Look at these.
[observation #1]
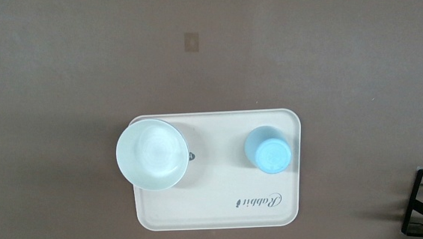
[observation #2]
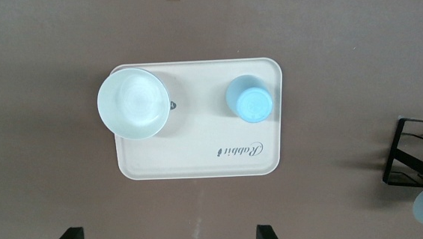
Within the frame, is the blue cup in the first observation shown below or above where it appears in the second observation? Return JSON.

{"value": "below"}

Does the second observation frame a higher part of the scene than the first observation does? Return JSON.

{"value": "no"}

